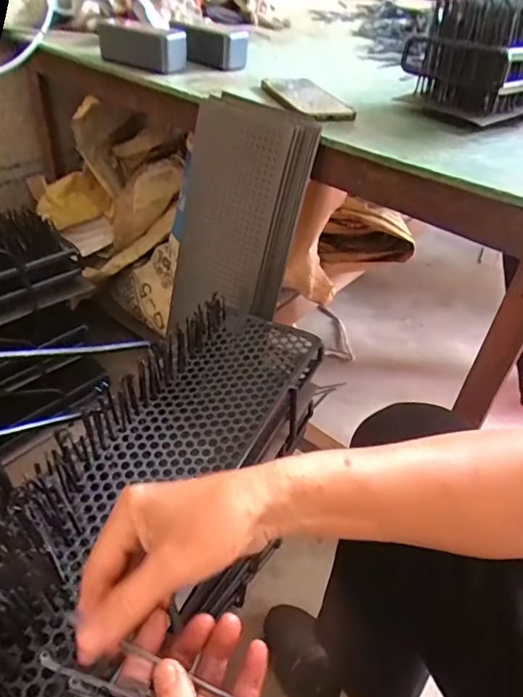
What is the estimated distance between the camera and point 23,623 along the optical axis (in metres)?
0.32

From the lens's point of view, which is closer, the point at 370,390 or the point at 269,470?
the point at 269,470

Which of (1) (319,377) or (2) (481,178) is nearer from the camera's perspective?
(2) (481,178)

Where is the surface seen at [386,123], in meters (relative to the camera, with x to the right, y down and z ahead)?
(0.160, -0.287, 0.641)

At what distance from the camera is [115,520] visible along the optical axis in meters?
0.29

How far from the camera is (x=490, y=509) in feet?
1.01

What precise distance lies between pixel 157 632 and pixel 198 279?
48.6 centimetres

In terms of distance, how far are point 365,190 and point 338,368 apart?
2.067 ft

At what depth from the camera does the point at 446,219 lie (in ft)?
1.70

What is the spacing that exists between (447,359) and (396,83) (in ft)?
2.13

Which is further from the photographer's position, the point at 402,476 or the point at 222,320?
the point at 222,320

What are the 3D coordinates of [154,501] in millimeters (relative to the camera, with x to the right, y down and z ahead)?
(-61, 88, 287)

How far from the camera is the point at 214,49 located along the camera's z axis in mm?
820

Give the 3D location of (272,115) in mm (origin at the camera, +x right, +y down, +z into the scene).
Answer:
(13, -266, 572)

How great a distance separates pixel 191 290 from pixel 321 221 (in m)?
0.32

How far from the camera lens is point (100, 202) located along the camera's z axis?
1086 millimetres

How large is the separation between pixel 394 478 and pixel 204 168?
0.47 meters

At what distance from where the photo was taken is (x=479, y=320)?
4.494ft

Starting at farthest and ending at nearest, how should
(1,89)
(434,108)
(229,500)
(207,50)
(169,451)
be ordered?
(1,89) → (207,50) → (434,108) → (169,451) → (229,500)

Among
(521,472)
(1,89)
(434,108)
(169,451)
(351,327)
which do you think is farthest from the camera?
(351,327)

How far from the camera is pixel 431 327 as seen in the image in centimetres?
131.1

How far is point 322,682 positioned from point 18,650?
0.40 metres

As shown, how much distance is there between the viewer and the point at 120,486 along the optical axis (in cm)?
42.1
